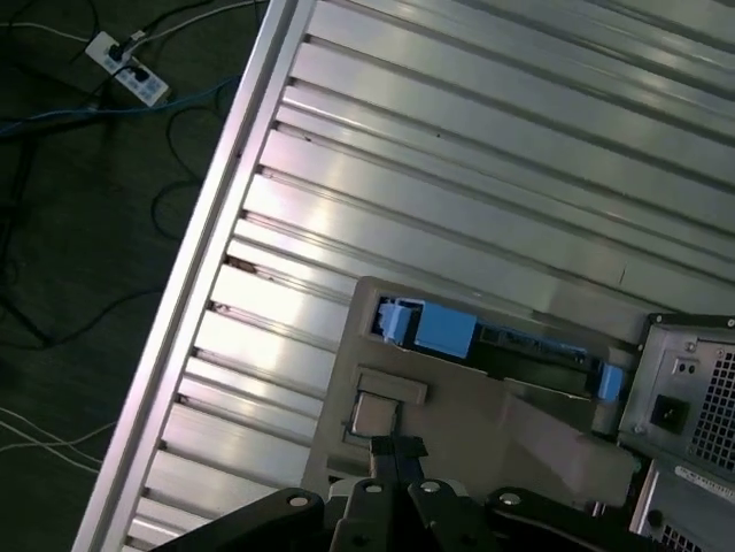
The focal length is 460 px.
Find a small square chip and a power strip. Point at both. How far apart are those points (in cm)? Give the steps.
Small square chip: pixel (373, 414), depth ≈ 35.7 cm
Power strip: pixel (126, 69), depth ≈ 120.1 cm
Offset across the image ≈ 92.5 cm
Depth offset = 120.1 - 35.7 = 84.4 cm
Total distance = sqrt(offset across the image^2 + depth offset^2) = sqrt(92.5^2 + 84.4^2) = 125.2 cm
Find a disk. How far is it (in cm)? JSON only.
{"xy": [442, 328], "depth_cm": 21.8}
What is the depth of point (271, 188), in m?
0.380
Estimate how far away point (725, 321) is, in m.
0.301
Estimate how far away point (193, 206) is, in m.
1.210
